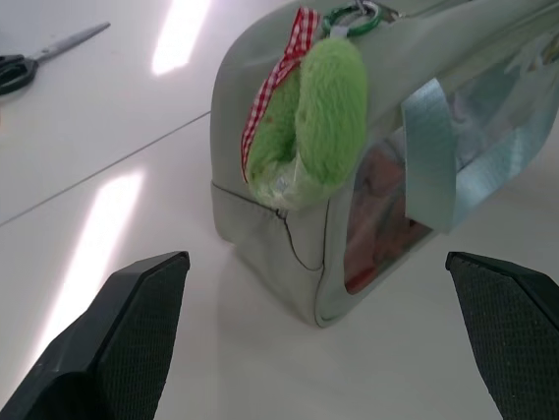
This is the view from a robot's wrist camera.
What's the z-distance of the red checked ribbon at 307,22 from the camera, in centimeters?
About 13.4 cm
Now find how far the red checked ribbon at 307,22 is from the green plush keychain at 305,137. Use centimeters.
About 4.9 cm
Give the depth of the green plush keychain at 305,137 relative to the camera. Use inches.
About 4.5 in
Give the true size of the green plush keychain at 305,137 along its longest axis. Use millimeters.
About 70 mm
